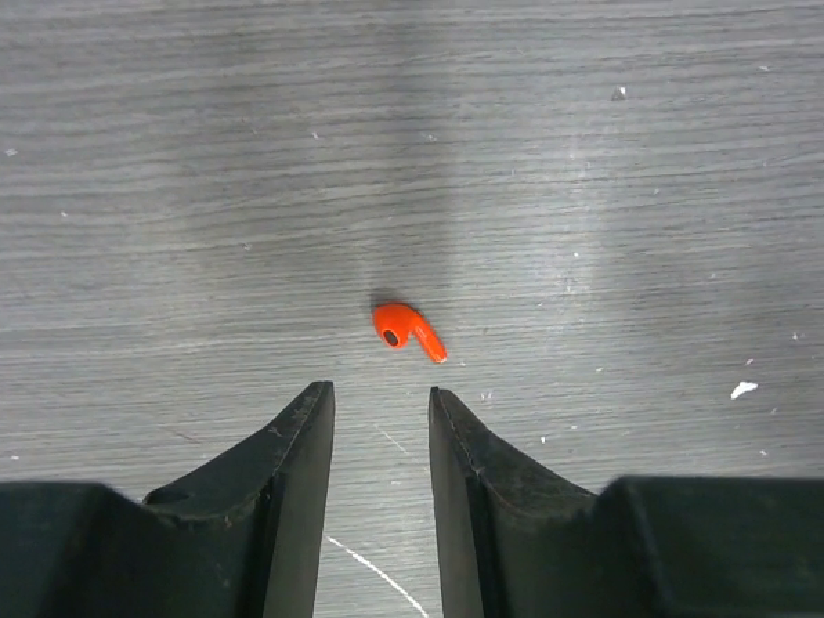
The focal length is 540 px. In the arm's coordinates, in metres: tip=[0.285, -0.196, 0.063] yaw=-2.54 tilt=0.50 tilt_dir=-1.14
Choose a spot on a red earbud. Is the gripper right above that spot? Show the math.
Red earbud: pixel (396, 321)
Where the gripper would land: (366, 328)
Error right in the image ≈ 0.009 m
Error up in the image ≈ 0.007 m
Image right, in the arm's axes = (cos(yaw), sin(yaw)) = (cos(-2.54), sin(-2.54)) = (-0.824, -0.566)
Image up, in the arm's axes = (-sin(yaw), cos(yaw)) = (0.566, -0.824)
Move = error right * image right + error up * image up = 0.009 * (-0.824, -0.566) + 0.007 * (0.566, -0.824) = (-0.003, -0.011) m
New position = tip + move = (0.285, -0.196) + (-0.003, -0.011) = (0.282, -0.207) m
Distance to move = sqrt((-0.003)^2 + (-0.011)^2) = 0.011 m
Lined up (within 0.02 m)? 0.011 < 0.02, so yes
